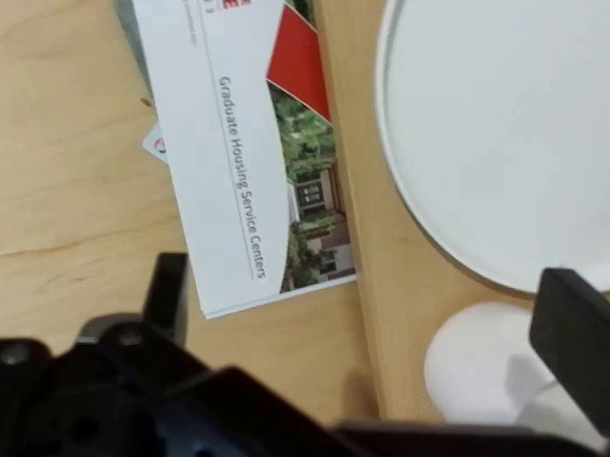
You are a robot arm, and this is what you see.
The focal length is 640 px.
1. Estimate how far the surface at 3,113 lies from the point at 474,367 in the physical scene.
291 mm.
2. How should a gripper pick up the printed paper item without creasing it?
Slide a finger under a free edge and pinch it gently, keeping it flat.
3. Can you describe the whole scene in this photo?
A printed brochure about graduate housing lies on a light wooden surface, with other paper items partly showing beneath it. To its right is a wooden board or tray edge, with a flat white disc like a plate and rounded white objects. Dark gripper parts show along the bottom and right edge.
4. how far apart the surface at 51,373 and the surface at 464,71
297 mm.
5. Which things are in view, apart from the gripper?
Brochure, other papers, wooden surfaces, white plate-like disc, rounded white objects
